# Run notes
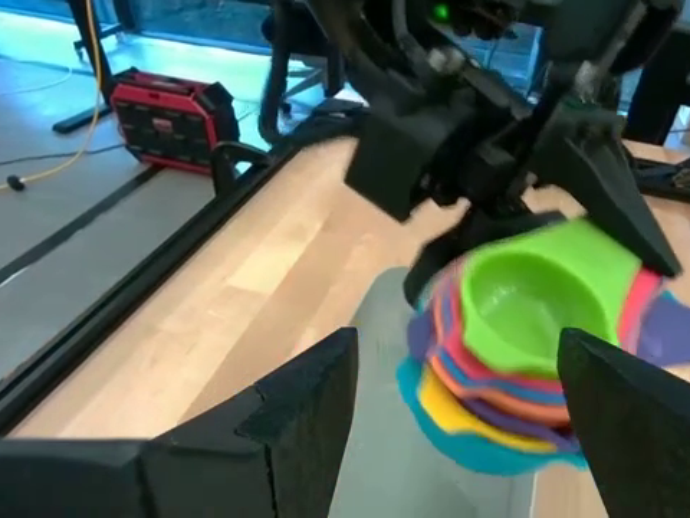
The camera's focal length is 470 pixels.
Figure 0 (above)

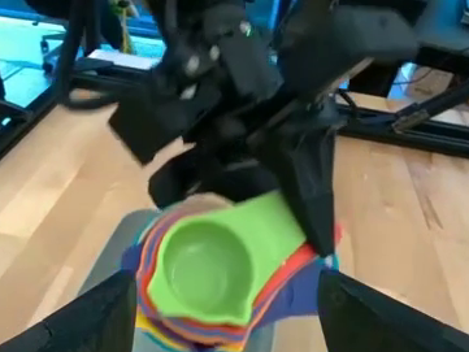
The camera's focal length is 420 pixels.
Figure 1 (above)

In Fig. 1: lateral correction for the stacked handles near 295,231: right: 5.2cm
